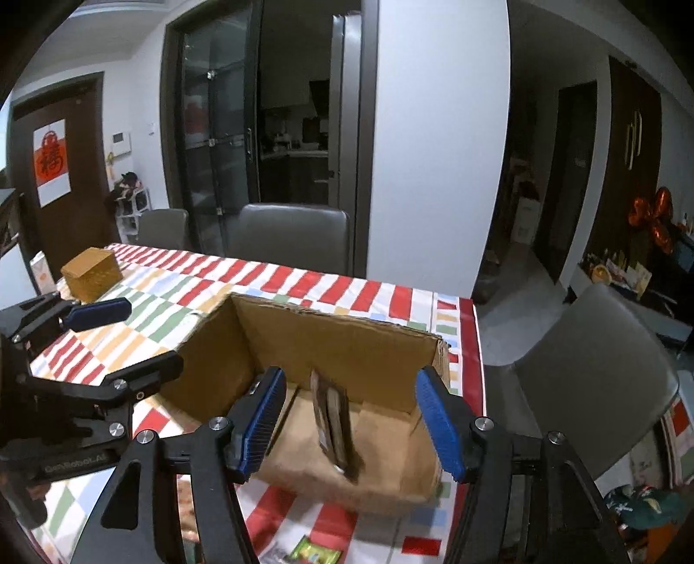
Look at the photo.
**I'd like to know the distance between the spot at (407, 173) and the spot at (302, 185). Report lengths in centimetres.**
254.5 centimetres.

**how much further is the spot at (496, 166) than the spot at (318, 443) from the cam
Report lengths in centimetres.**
67.3 centimetres.

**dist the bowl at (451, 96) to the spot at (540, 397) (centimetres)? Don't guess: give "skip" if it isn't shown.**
skip

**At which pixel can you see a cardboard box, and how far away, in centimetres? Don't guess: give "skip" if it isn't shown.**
(330, 339), 26.8 centimetres

